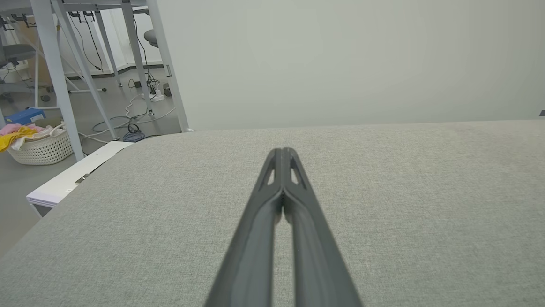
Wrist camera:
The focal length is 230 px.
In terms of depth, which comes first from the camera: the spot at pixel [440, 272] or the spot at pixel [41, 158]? the spot at pixel [440, 272]
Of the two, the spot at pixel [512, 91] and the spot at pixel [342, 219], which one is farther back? the spot at pixel [512, 91]
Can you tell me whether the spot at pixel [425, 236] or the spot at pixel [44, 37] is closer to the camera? the spot at pixel [425, 236]
